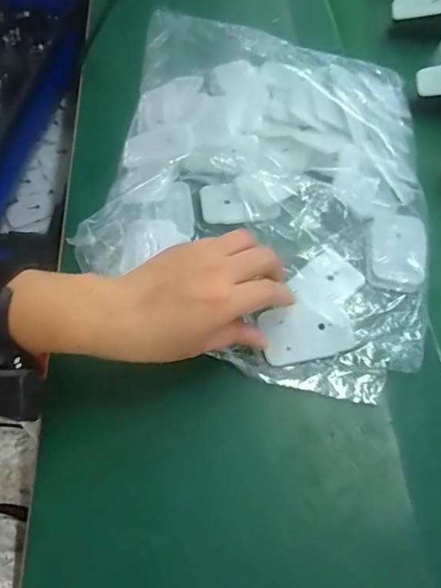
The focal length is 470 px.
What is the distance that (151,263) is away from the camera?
0.31 meters

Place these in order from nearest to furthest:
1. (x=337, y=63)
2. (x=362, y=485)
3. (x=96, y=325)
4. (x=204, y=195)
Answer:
(x=96, y=325), (x=362, y=485), (x=204, y=195), (x=337, y=63)

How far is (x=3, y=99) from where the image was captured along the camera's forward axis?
0.70 m

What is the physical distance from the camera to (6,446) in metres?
0.45

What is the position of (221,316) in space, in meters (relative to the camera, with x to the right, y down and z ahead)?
(0.000, 0.014, 0.292)

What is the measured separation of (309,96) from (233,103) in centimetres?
7.4

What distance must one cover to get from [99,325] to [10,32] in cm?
73.5

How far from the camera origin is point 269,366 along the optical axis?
35.4cm

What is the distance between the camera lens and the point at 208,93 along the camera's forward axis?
476 mm

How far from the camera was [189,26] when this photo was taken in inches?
17.90

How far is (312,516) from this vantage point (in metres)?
0.32

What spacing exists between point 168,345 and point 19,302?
0.09 meters

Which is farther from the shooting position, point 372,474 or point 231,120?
point 231,120

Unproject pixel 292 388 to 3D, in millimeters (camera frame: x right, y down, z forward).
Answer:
(52, 68, 342)

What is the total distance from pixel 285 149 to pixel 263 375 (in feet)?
0.70

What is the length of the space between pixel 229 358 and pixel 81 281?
0.413 feet

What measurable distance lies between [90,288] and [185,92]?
278mm

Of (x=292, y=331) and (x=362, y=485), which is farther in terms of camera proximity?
(x=292, y=331)

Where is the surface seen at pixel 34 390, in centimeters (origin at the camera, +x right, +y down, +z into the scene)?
(-11.9, 6.2, 30.1)

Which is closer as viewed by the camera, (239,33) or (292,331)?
(292,331)

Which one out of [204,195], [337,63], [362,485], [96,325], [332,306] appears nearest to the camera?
[96,325]

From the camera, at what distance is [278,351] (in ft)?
1.17

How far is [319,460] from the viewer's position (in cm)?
32.9
